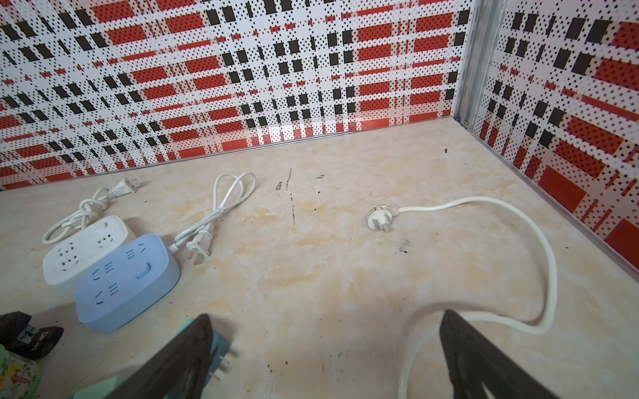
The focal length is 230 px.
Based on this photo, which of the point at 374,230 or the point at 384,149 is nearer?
the point at 374,230

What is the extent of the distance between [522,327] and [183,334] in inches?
10.52

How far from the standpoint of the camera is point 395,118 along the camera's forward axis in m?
0.552

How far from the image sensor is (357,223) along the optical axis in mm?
324

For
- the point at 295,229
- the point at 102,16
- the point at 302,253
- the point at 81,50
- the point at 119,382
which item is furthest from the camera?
the point at 81,50

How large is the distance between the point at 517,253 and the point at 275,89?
20.10 inches

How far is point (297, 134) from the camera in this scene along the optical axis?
1.915 ft

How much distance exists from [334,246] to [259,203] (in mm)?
158

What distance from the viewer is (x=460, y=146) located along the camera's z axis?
1.366ft

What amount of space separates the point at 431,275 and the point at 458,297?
30 mm

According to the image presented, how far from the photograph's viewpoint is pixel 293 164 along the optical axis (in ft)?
1.520

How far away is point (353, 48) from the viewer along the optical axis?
473 mm

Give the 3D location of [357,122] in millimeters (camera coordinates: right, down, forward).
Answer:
(95, -179, 566)

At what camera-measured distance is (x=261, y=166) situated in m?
0.477

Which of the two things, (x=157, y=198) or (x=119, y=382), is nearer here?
(x=119, y=382)

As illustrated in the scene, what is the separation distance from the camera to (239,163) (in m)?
0.501

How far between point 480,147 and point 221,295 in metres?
0.465

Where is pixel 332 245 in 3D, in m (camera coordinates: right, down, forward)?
(0.017, 0.057, 0.303)

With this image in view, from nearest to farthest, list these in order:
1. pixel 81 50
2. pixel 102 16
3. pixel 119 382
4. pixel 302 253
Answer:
pixel 119 382
pixel 302 253
pixel 102 16
pixel 81 50

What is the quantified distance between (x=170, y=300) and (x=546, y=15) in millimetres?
635

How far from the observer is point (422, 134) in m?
0.468

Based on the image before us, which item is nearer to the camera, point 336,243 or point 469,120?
point 336,243

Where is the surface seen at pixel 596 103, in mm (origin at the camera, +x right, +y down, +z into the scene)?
(353, -115, 284)
